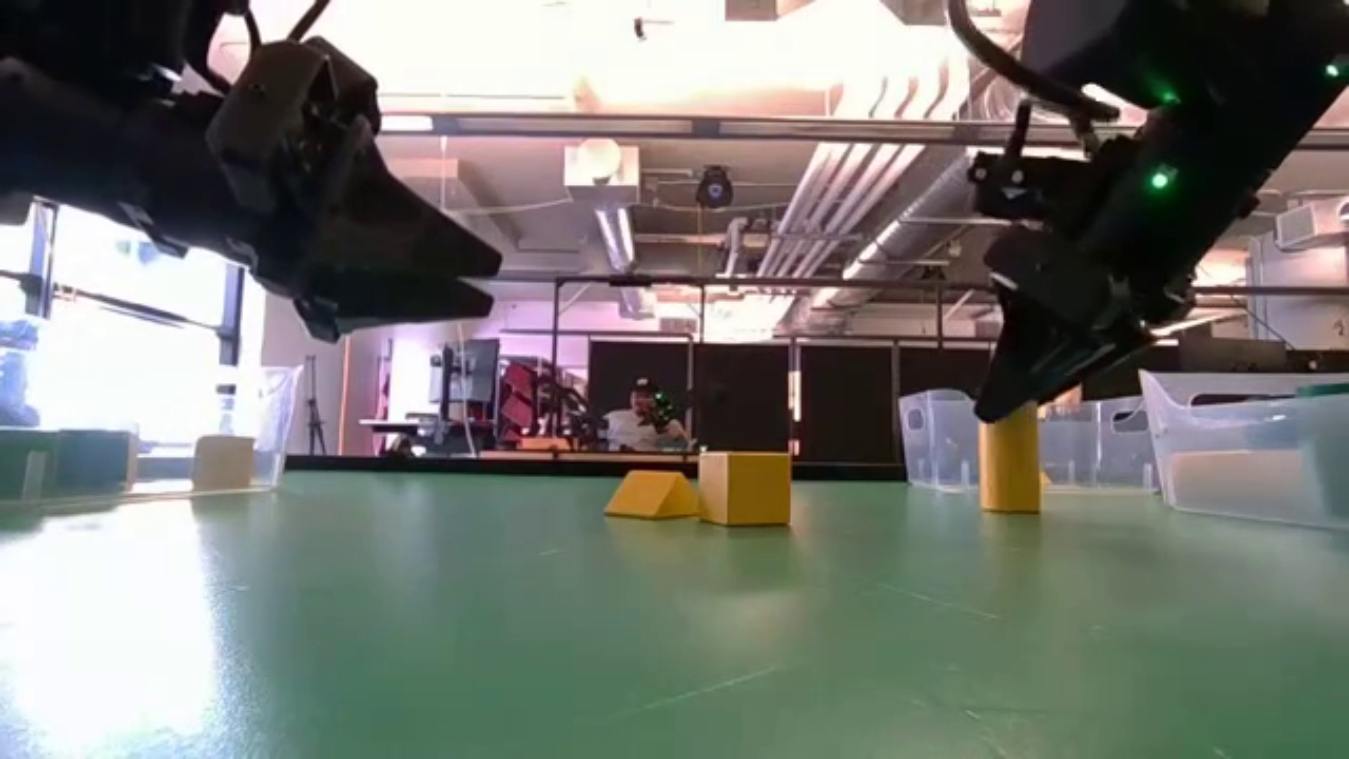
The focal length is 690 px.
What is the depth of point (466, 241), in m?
0.304
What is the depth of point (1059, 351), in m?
0.321
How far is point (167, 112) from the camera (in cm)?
28.5
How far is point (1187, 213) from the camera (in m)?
0.300
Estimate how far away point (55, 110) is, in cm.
27.0
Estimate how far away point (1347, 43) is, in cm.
26.7
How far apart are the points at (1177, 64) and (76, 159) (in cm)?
43.1
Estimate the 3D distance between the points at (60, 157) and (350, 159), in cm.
11.6
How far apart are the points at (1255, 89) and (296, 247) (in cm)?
40.7
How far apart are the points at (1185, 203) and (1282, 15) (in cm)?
7.4
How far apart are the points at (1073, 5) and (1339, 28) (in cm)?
10.3
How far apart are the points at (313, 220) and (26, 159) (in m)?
0.124
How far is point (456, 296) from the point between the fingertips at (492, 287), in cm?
2.8
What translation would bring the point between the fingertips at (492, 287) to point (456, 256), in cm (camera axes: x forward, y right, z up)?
-3.4, -0.7, 0.9
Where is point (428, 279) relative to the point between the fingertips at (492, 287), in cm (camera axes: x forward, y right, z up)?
1.7, -3.7, 0.7
